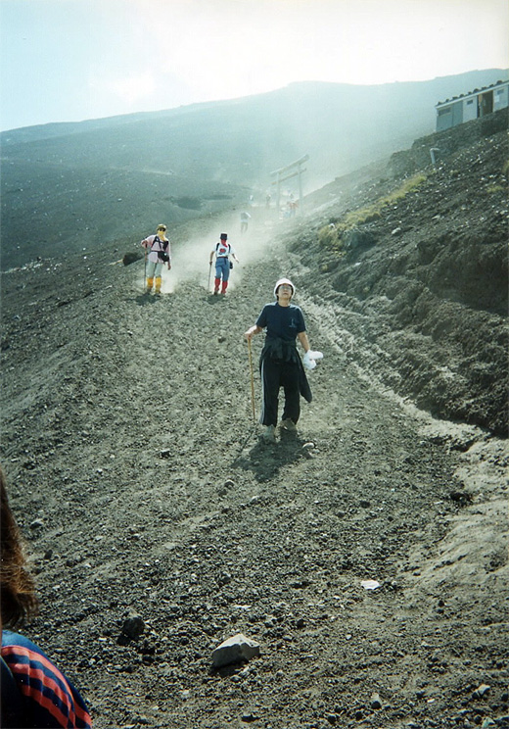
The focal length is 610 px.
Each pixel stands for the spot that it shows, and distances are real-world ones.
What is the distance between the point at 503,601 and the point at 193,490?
3736 mm

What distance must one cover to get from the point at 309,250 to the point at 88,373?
10089 mm

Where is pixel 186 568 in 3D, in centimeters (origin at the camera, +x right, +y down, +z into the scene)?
(-58, 173, 520)

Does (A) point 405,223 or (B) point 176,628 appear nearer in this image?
(B) point 176,628

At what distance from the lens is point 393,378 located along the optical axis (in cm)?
948

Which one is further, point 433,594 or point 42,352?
point 42,352

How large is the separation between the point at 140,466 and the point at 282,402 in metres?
2.57

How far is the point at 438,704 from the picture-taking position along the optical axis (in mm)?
2980

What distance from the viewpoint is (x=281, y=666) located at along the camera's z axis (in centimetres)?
374

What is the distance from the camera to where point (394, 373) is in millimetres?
9602

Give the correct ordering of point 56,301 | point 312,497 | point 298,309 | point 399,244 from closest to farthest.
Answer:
point 312,497 < point 298,309 < point 399,244 < point 56,301

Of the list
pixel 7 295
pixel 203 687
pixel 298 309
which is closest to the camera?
pixel 203 687

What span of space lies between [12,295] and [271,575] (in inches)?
913

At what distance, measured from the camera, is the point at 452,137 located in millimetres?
26594

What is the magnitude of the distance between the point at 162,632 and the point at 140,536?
1.60 meters

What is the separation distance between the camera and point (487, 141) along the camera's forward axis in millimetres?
19656

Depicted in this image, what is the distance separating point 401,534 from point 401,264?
8252 mm

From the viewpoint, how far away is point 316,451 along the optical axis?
7406 mm

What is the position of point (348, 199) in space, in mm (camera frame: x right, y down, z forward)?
(4013, -7008, 26016)

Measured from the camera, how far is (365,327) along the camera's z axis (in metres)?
11.7

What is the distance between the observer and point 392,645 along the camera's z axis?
11.9 feet

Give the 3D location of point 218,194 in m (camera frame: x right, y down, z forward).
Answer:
(-3.16, -15.00, 54.09)

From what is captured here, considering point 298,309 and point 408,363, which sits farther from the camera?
point 408,363
